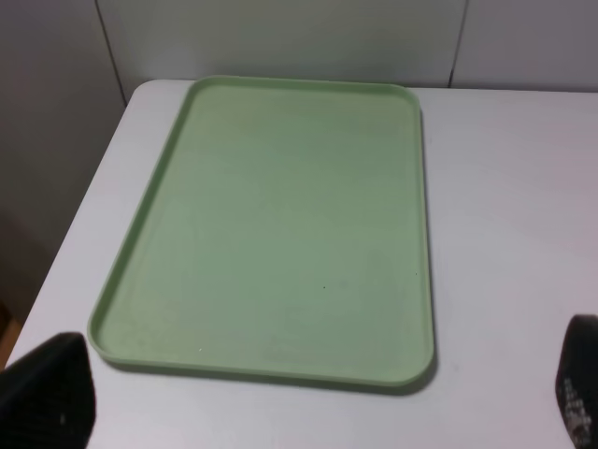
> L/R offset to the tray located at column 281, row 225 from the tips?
Left: 0.022 meters.
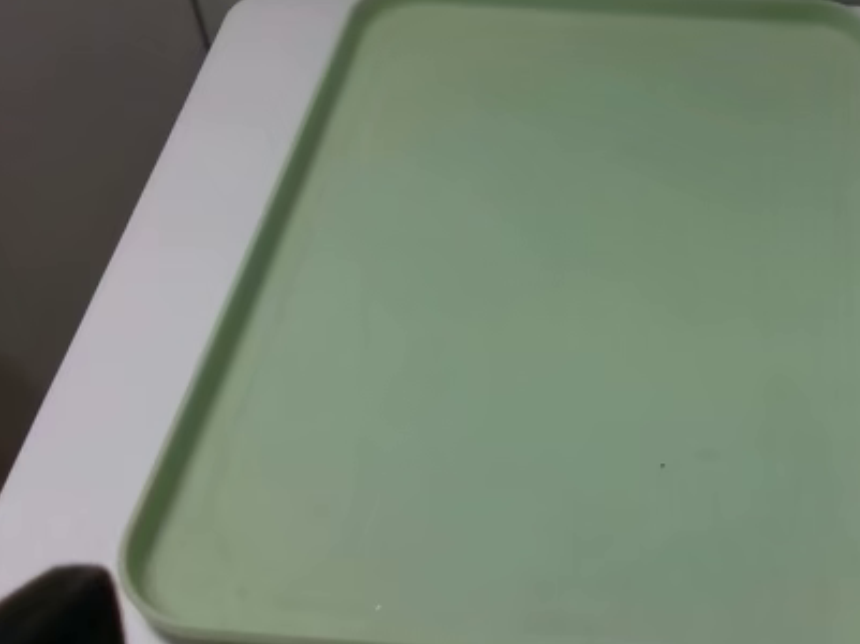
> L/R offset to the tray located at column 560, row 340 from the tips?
Left: 0.024 meters.
